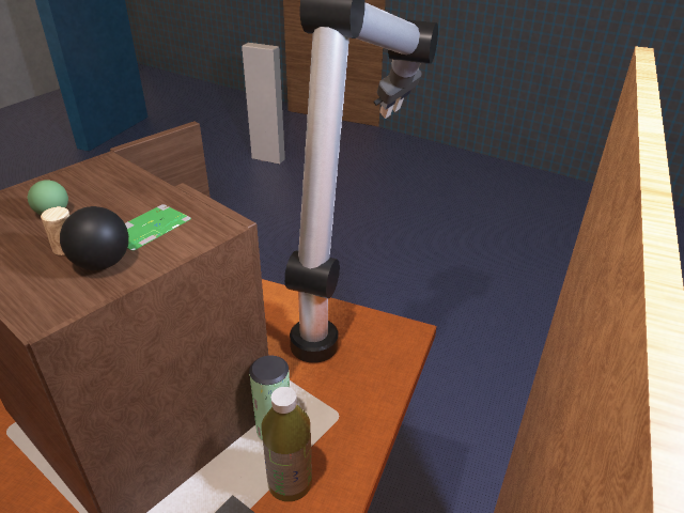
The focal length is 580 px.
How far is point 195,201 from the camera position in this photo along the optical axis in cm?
73.0

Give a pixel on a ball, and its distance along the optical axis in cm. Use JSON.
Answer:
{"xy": [94, 238], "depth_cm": 57.2}

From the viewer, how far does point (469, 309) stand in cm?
233.1

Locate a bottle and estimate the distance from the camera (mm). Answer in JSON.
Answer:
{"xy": [286, 447], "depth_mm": 696}

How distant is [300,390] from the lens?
91.9 centimetres

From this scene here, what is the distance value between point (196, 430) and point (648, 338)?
614 millimetres

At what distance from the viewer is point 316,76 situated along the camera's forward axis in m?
0.770

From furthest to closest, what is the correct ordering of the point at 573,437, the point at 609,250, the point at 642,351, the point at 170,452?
the point at 170,452 > the point at 609,250 > the point at 573,437 > the point at 642,351

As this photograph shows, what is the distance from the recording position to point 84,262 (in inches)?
22.85

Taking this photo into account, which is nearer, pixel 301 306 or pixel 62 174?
pixel 62 174

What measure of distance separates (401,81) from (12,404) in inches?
31.26

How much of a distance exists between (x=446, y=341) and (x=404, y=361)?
49.25 inches

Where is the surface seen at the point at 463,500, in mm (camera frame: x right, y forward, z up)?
(349, 1657, -703)

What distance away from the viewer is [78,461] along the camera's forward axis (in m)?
0.629

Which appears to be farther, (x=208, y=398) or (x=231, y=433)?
(x=231, y=433)

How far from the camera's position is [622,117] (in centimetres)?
64.5

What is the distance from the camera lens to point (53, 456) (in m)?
0.735

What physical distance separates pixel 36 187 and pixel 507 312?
1.960 m

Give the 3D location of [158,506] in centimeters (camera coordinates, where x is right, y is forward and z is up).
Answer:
(-24.1, 75.8, -32.9)

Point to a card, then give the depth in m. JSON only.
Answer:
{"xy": [153, 226], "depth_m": 0.682}
